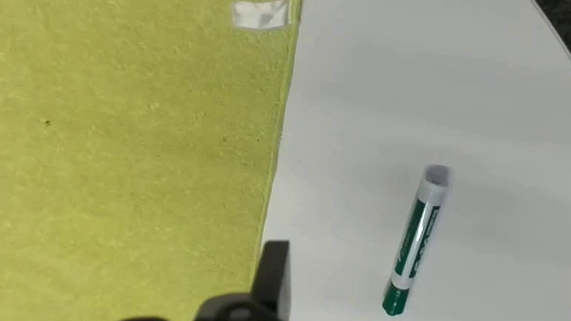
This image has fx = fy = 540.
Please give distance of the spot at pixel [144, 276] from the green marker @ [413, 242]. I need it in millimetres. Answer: 219 millimetres
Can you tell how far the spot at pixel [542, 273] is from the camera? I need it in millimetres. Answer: 423 millimetres
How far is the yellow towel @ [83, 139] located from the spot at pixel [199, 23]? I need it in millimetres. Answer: 123 millimetres
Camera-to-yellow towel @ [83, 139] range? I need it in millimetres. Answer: 405 millimetres
